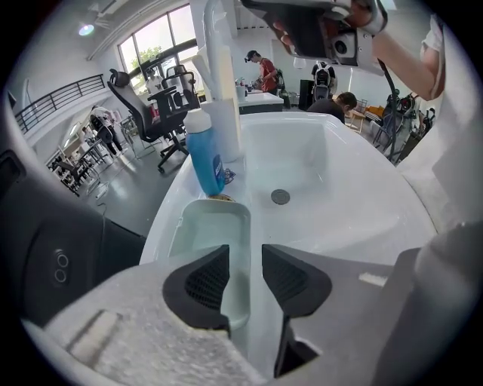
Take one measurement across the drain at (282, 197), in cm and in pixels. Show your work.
True span ≈ 5.8 cm
Edges: (271, 197), (290, 197)
Span in the image = 290 − 271 = 19 px
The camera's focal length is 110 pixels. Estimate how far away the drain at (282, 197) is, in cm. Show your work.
Distance from the camera = focal length × true span ÷ span in the image = 110 × 5.8 ÷ 19 = 33.6 cm
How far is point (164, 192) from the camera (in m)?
0.938
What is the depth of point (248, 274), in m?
0.099
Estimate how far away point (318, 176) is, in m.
0.358
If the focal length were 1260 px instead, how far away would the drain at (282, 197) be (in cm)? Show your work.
Distance from the camera = focal length × true span ÷ span in the image = 1260 × 5.8 ÷ 19 = 384.6 cm
